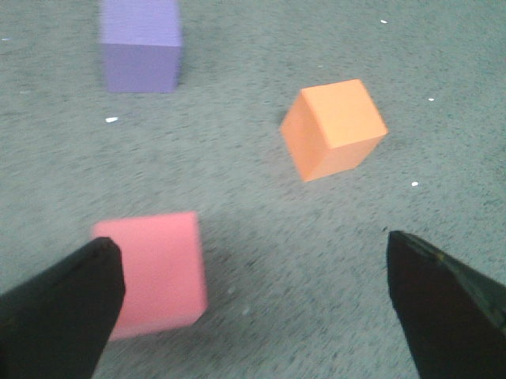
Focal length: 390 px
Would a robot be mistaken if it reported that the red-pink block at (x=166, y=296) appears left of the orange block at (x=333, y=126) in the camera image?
no

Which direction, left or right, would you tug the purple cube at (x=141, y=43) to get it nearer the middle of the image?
right

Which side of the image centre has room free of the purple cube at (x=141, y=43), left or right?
right

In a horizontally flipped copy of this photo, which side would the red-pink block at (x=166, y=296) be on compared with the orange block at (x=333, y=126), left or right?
right

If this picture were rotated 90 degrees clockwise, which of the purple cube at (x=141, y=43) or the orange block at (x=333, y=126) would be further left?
the orange block

